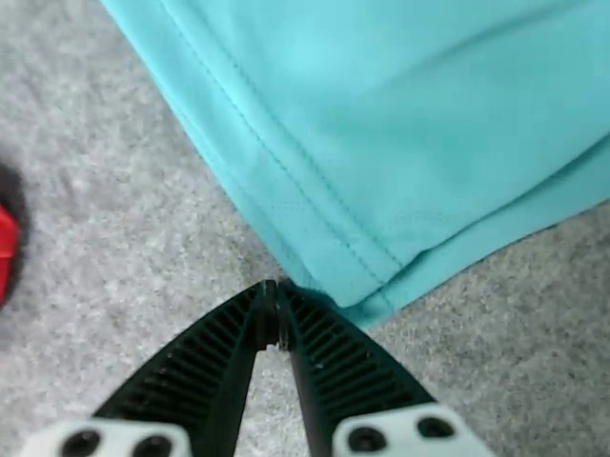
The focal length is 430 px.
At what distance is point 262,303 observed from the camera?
0.378 ft

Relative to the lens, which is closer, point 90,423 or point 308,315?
point 90,423

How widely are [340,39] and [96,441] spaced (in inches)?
3.82

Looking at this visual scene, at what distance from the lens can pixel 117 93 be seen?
4.58 inches

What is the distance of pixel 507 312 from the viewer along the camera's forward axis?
12.4 cm

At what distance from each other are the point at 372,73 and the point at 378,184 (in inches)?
1.07

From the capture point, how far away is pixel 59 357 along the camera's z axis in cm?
13.7

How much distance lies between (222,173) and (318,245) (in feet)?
0.106

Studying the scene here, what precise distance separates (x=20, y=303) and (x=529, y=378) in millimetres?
154

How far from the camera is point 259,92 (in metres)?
0.110

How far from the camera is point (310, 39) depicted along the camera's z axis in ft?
0.345

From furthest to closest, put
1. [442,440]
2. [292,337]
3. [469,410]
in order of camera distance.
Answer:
1. [469,410]
2. [292,337]
3. [442,440]

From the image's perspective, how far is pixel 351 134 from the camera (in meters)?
0.110

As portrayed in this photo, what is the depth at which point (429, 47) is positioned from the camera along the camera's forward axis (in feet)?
0.341

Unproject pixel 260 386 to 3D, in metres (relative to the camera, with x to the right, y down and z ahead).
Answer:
(-0.010, 0.051, 0.135)

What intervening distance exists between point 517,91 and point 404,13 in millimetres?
33

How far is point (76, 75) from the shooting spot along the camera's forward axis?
0.380ft

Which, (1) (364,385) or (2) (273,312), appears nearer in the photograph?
(1) (364,385)

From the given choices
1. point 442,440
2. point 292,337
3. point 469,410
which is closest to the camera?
point 442,440

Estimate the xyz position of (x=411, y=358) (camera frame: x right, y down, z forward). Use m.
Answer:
(0.035, 0.040, 0.128)

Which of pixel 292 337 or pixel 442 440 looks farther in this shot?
pixel 292 337

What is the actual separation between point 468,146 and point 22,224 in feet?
0.413

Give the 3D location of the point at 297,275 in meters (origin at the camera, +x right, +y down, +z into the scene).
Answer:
(0.001, 0.015, 0.121)
